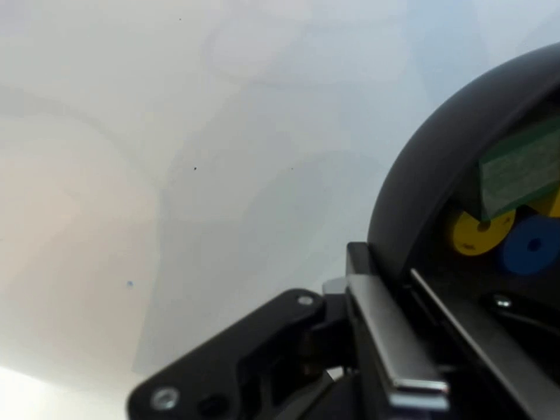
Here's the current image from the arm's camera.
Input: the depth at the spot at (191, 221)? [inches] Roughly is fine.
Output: The spot at (191, 221) sits about 14 in away.
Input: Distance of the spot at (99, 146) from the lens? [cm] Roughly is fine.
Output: Depth: 30 cm.
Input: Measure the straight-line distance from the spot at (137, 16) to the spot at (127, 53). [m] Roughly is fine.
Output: Just about 0.02 m.
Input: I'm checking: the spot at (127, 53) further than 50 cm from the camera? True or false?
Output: False
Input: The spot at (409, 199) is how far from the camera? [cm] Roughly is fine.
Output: That's 12 cm.
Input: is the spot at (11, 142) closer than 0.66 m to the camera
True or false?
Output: True
